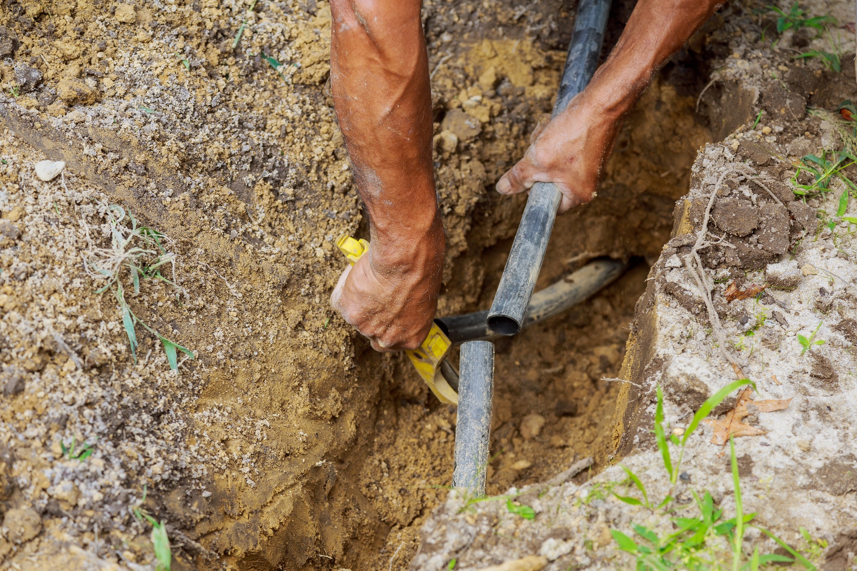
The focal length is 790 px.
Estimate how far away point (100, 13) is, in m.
0.817
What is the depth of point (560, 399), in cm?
103.7
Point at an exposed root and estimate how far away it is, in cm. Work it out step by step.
Position in the image: (702, 271)
Edges: (720, 175), (739, 377)
Size in the image = sqrt((739 - 720)**2 + (377 - 175)**2) = 203 px
Physical size ~ 18.2 cm
Depth = focal length * physical size / size in the image = 790 * 18.2 / 203 = 70.8 cm
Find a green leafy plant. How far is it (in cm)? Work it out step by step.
Position in the image: (140, 267)
Edges: (113, 205), (169, 368)
Size in the image = sqrt((169 - 113)**2 + (368 - 205)**2) = 172 px
Physical size ~ 15.4 cm
Depth = focal length * physical size / size in the image = 790 * 15.4 / 172 = 70.7 cm
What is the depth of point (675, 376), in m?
0.670
